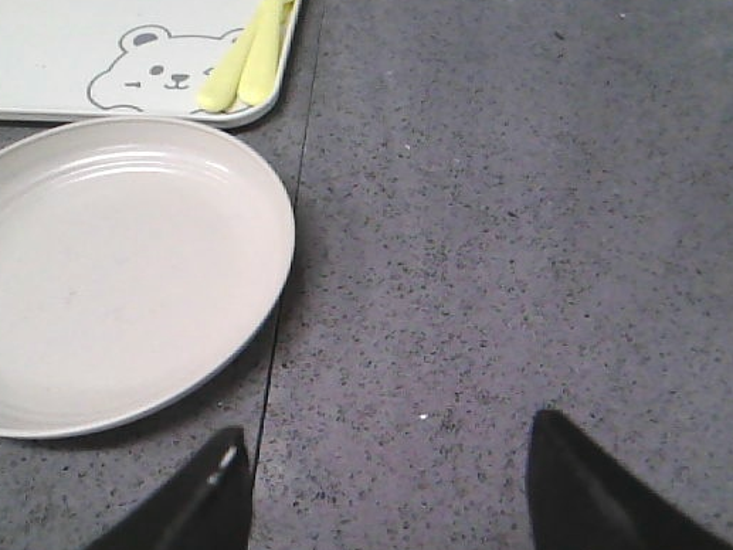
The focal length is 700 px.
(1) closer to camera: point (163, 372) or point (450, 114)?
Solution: point (163, 372)
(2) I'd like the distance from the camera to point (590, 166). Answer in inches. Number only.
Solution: 16.2
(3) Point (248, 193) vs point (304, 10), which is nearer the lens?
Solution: point (248, 193)
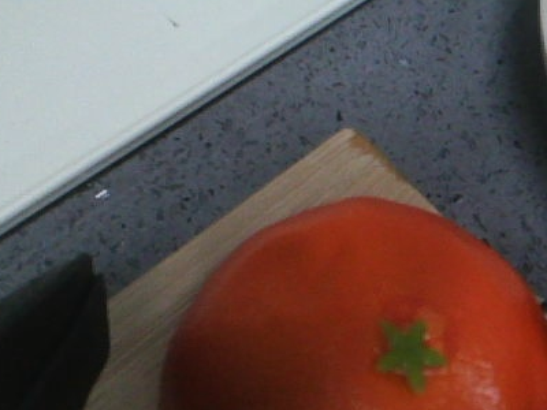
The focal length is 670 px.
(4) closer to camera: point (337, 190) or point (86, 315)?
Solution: point (86, 315)
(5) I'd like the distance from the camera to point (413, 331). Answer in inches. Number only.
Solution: 3.9
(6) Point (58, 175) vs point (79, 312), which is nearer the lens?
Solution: point (79, 312)
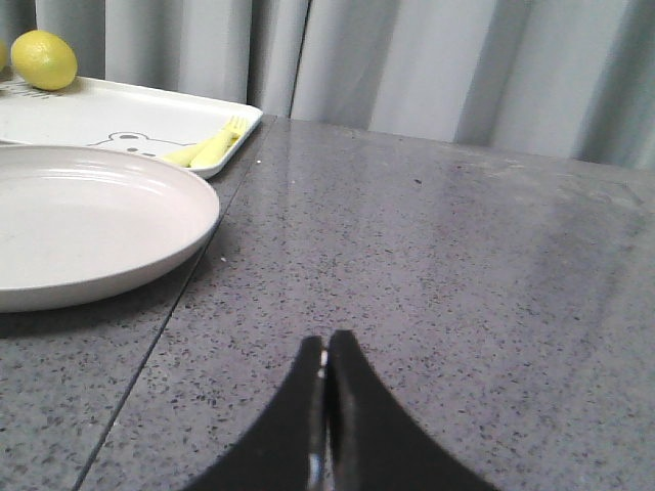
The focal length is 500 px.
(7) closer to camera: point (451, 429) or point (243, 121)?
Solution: point (451, 429)
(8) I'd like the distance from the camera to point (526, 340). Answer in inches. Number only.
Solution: 11.2
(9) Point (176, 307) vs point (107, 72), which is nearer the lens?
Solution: point (176, 307)
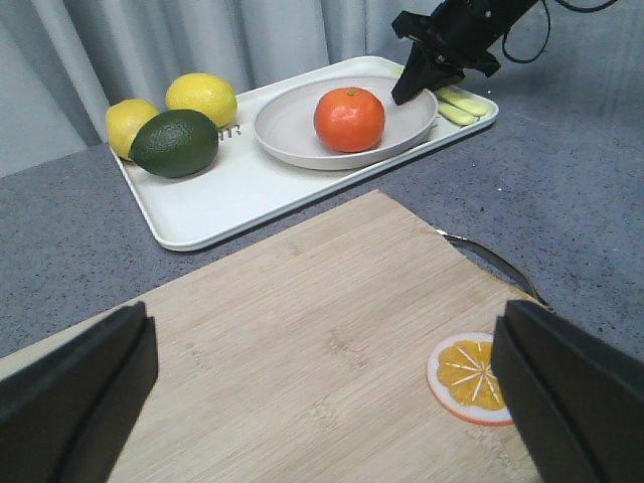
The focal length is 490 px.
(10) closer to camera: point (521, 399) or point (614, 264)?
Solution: point (521, 399)
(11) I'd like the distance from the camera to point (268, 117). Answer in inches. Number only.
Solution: 22.6
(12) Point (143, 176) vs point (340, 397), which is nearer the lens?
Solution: point (340, 397)
